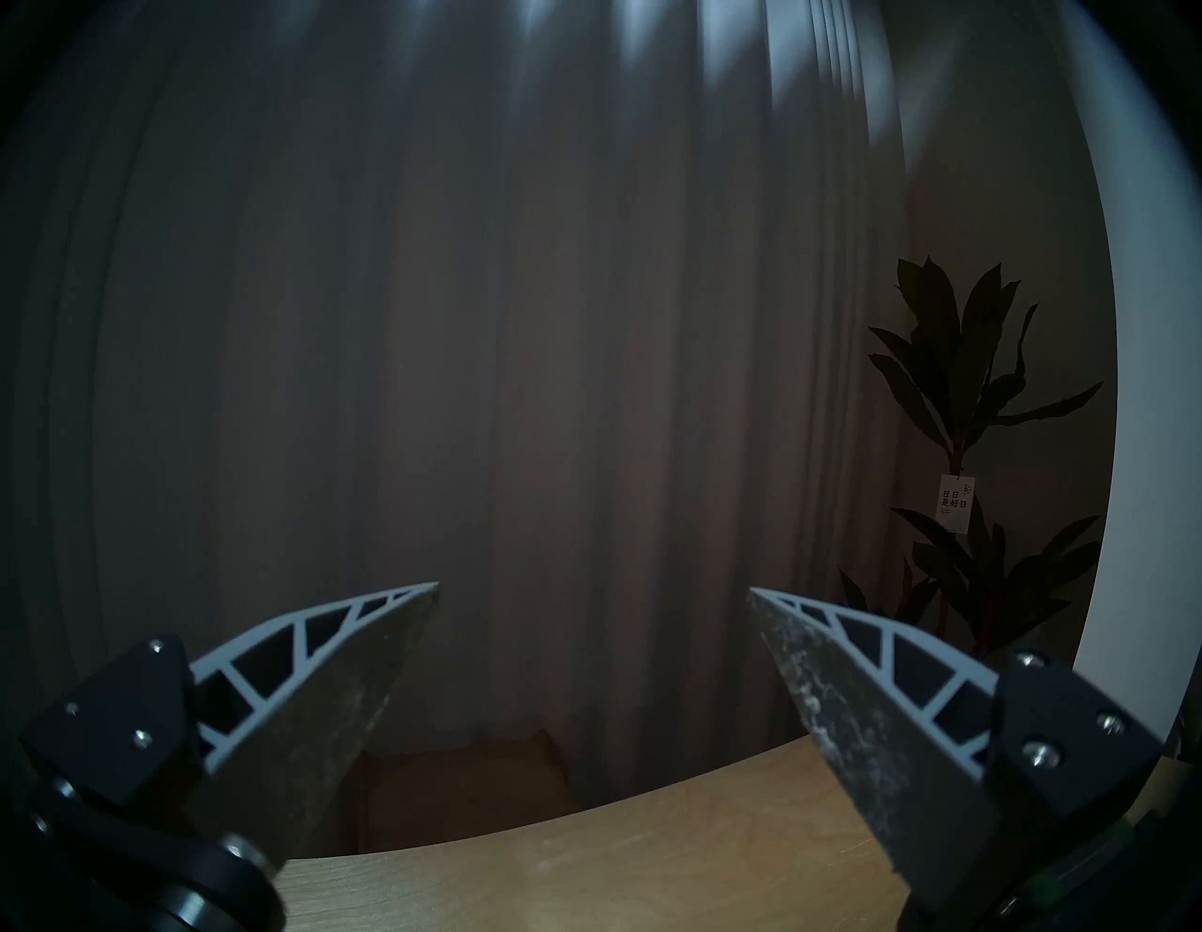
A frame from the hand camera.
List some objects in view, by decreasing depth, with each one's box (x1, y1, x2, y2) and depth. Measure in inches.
- green potted plant: [840, 257, 1102, 656]; 36.7 in
- white paper tag: [935, 475, 976, 534]; 36.5 in
- gray curtain: [0, 0, 904, 803]; 33.9 in

